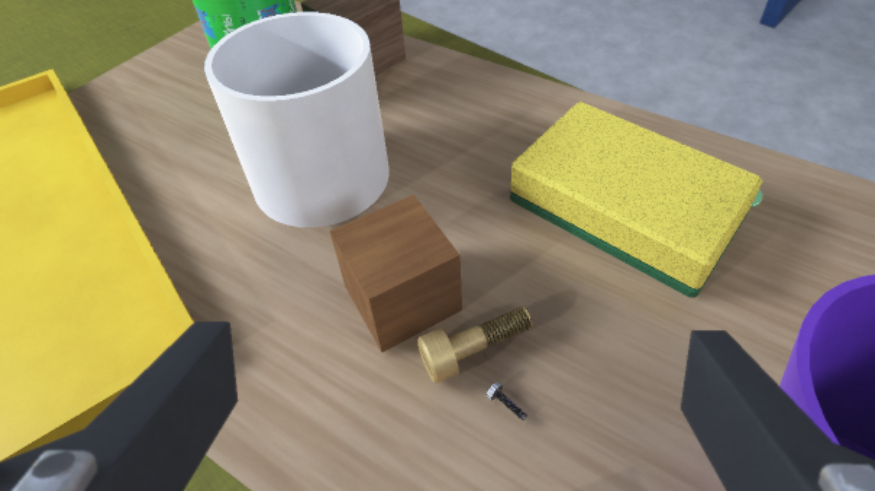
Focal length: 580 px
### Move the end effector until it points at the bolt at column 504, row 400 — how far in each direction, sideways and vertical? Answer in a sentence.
In the wrist camera view, aligning the jaws with the bolt at column 504, row 400 takes a move of 16 mm right and 72 mm down.

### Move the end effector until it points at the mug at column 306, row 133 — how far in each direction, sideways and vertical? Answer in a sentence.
In the wrist camera view, aligning the jaws with the mug at column 306, row 133 takes a move of 68 mm left and 20 mm up.

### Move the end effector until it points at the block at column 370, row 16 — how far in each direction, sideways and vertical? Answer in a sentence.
In the wrist camera view, aligning the jaws with the block at column 370, row 16 takes a move of 58 mm left and 70 mm up.

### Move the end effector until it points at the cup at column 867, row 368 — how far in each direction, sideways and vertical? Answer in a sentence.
In the wrist camera view, aligning the jaws with the cup at column 867, row 368 takes a move of 131 mm right and 42 mm down.

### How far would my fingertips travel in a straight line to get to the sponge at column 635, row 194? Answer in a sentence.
Measured from the fingertips, the sponge at column 635, row 194 is 171 mm away.

